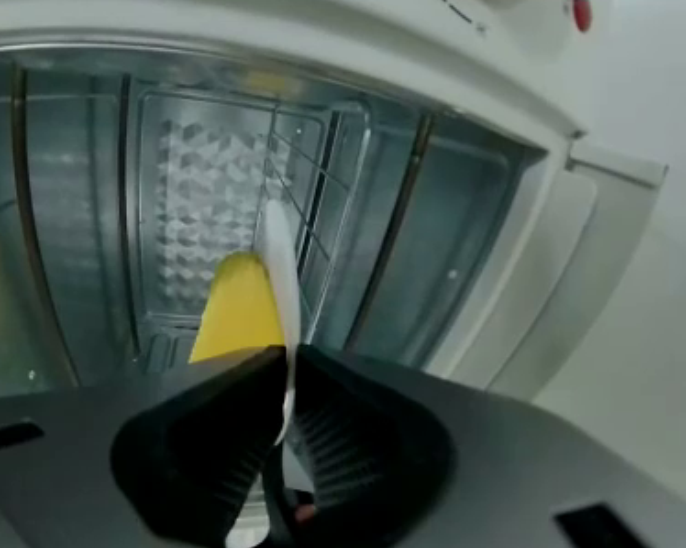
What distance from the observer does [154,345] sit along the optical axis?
291 mm

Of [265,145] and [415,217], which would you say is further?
[265,145]

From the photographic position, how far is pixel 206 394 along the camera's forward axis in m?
0.068

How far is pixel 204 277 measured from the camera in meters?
0.308

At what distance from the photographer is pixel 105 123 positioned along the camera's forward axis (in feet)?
0.468

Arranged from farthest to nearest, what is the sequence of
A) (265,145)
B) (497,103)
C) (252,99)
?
(265,145)
(252,99)
(497,103)

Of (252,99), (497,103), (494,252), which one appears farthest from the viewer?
(252,99)

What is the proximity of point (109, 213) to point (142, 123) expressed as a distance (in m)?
0.091

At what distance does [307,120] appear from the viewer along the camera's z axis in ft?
0.784

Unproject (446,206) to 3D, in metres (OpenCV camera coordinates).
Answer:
(0.051, -0.031, 0.132)

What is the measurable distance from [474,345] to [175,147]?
27.9 centimetres

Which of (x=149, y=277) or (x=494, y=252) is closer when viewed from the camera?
(x=494, y=252)

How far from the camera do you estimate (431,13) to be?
0.119 feet

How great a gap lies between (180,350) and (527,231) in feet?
1.137

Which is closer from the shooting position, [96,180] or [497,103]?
[497,103]

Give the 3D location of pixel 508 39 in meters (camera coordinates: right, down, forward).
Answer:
(0.040, -0.048, 0.044)

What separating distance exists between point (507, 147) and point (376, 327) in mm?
131

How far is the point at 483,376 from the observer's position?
0.415ft

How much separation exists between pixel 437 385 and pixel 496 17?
9.1 cm

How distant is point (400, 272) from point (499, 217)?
2.60 inches

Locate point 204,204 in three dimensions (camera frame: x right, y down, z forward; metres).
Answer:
(-0.144, -0.069, 0.258)

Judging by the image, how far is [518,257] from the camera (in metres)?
0.104

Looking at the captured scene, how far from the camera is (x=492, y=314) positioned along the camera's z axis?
118 millimetres
